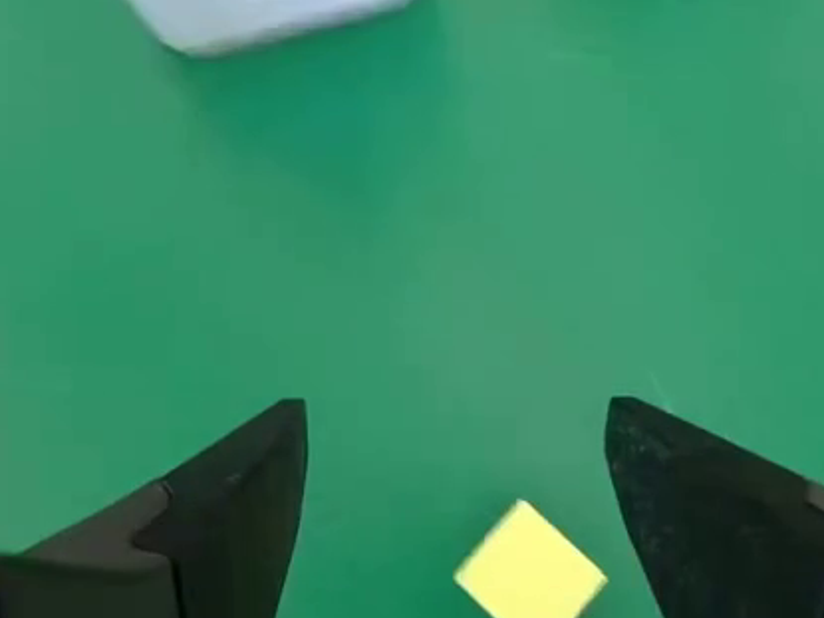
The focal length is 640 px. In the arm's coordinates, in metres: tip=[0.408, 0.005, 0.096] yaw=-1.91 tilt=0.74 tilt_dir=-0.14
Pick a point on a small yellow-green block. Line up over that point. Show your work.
Small yellow-green block: pixel (531, 579)
Spot straight below the gripper: (482, 483)
Error right in the image ≈ 0.013 m
Error up in the image ≈ -0.027 m
Image right, in the arm's axes = (cos(yaw), sin(yaw)) = (cos(-1.91), sin(-1.91)) = (-0.333, -0.943)
Image up, in the arm's axes = (-sin(yaw), cos(yaw)) = (0.943, -0.333)
Move = error right × image right + error up × image up = 0.013 × (-0.333, -0.943) + (-0.027) × (0.943, -0.333) = (-0.030, -0.003) m
New position = tip + move = (0.408, 0.005) + (-0.030, -0.003) = (0.378, 0.002) m
Distance to move = √((-0.030)² + (-0.003)²) = 0.030 m
Lined up to begin with (within 0.02 m)? 0.030 ≥ 0.02, so no
